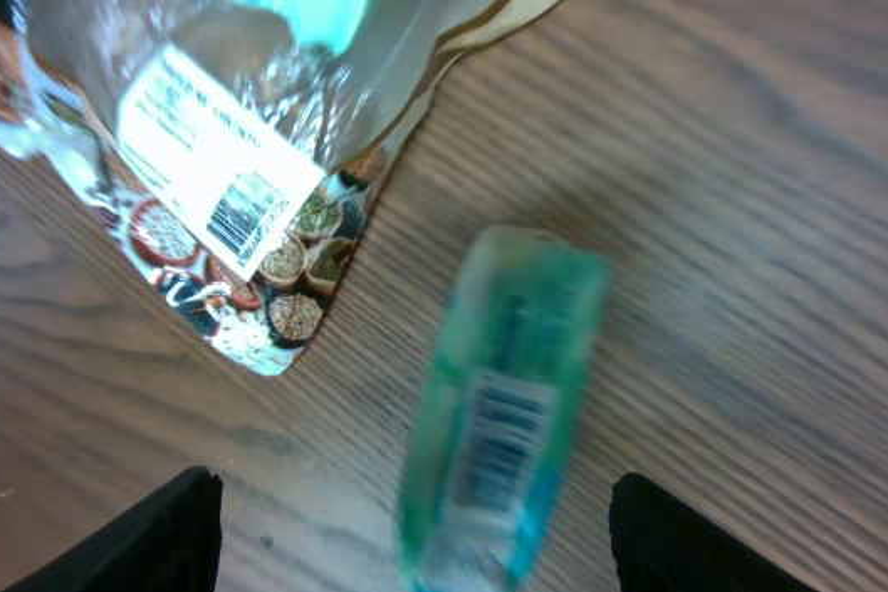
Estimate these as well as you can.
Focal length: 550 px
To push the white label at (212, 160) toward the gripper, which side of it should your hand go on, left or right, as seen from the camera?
left

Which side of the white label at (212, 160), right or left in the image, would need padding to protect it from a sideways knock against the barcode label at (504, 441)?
right

